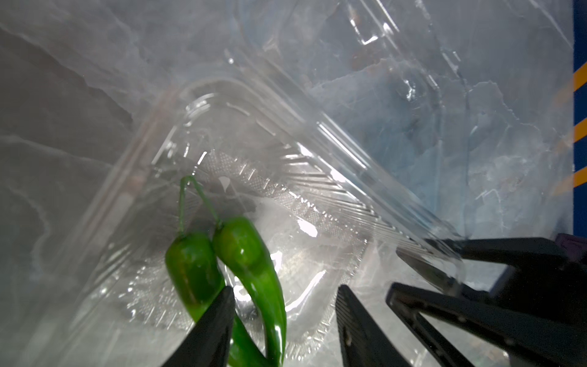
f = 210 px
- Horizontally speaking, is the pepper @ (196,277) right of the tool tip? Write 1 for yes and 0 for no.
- 0
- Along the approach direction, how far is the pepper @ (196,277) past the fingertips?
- 0.6 cm.
